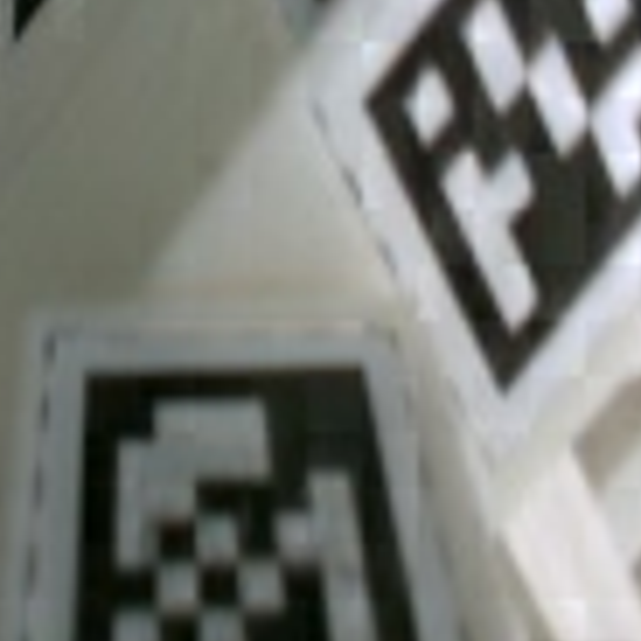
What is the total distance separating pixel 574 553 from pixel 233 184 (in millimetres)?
41

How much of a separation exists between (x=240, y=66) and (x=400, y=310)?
0.054 feet

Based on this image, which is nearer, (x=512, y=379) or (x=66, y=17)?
(x=512, y=379)

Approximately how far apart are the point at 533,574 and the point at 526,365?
0.68 inches

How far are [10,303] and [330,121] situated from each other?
32 mm

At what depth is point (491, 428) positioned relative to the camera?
3.66 inches

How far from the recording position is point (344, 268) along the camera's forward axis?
0.086 metres

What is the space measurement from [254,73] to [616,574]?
0.152ft

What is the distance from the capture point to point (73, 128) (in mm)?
102

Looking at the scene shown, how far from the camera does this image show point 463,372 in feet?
0.299

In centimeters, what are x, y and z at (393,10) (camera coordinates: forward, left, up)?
(8.1, -0.5, 1.3)

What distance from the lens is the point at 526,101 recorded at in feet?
0.281

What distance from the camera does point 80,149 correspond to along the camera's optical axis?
0.327 ft

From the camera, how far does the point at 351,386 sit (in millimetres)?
76

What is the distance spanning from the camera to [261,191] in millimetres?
83

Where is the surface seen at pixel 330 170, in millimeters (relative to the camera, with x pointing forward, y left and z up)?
(83, -1, 6)

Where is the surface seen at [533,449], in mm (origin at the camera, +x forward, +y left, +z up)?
(94, -17, -6)

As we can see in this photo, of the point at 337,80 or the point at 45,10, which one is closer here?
the point at 337,80

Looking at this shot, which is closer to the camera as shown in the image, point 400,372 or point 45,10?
point 400,372

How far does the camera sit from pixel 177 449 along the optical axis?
71 millimetres
